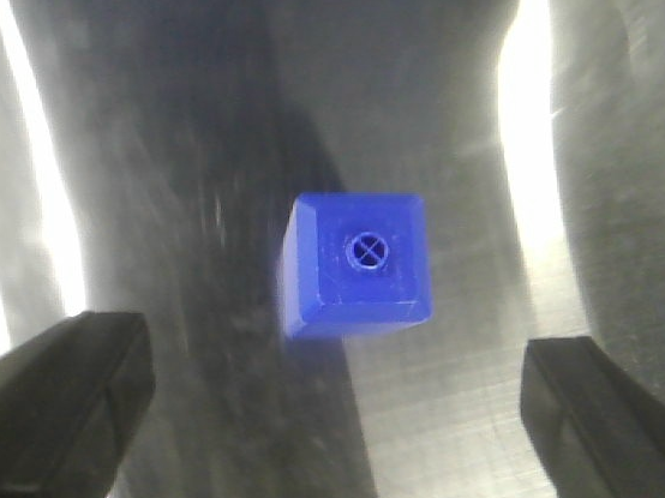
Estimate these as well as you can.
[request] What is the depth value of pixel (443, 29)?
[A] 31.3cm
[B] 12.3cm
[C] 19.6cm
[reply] [A] 31.3cm
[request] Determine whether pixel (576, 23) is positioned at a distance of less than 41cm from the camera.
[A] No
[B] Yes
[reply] [B] Yes
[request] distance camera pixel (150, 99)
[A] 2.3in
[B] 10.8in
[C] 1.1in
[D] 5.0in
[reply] [B] 10.8in
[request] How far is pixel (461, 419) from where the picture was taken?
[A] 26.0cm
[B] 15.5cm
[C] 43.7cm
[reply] [A] 26.0cm
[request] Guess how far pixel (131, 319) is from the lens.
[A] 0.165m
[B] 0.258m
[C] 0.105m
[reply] [C] 0.105m
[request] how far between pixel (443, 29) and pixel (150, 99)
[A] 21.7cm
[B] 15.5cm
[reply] [B] 15.5cm
